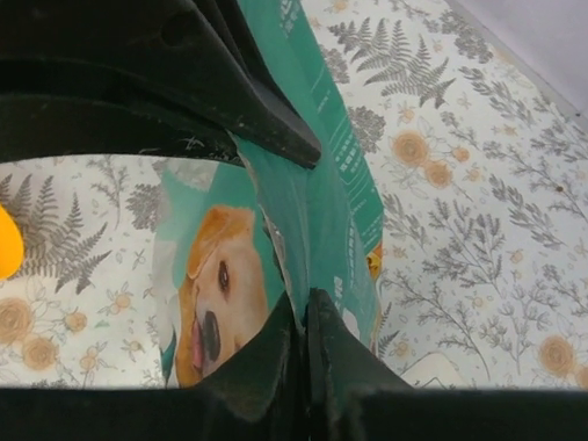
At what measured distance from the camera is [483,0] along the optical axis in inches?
23.84

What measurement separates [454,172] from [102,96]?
0.496 meters

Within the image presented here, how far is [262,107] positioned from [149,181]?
395 mm

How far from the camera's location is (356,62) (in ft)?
1.881

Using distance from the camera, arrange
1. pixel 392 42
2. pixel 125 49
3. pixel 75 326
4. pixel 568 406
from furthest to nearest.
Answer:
pixel 392 42, pixel 75 326, pixel 125 49, pixel 568 406

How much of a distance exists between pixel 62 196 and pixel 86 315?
0.388 ft

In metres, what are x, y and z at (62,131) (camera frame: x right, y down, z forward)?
(-0.045, -0.017, 0.099)

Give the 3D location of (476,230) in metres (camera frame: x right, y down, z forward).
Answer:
(0.194, 0.011, 0.529)

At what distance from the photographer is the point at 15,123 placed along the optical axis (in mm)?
86

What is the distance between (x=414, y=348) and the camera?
1.587 feet

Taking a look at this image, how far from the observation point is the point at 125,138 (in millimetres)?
115

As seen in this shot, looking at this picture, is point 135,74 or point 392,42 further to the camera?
point 392,42

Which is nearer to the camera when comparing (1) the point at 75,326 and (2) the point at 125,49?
(2) the point at 125,49

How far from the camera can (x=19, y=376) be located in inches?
17.24

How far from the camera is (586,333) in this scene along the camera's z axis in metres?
0.508

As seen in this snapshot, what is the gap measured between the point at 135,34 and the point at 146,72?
1.2cm

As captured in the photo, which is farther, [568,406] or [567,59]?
[567,59]

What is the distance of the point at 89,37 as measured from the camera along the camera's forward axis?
80mm

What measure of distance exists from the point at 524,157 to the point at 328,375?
0.552m

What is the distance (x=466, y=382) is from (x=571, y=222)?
219mm

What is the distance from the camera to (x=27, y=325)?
0.451m

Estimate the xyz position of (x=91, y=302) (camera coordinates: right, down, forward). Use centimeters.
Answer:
(-18.7, 7.6, 46.4)

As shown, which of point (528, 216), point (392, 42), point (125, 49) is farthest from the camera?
point (392, 42)
